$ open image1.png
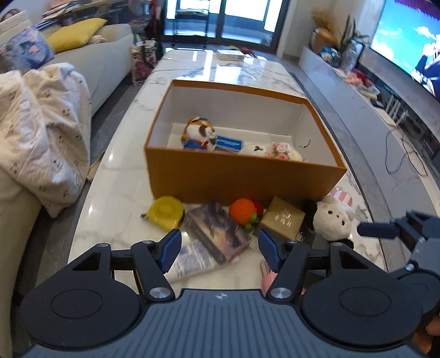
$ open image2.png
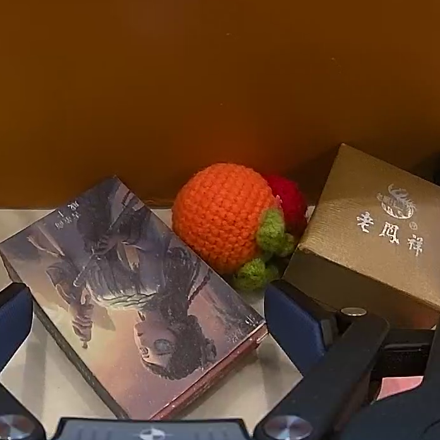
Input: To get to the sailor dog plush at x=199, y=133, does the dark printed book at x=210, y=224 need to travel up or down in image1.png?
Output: up
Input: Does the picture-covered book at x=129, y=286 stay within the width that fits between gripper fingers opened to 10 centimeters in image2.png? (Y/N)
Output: Y
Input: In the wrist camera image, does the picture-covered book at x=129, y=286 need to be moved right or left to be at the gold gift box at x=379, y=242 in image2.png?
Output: right
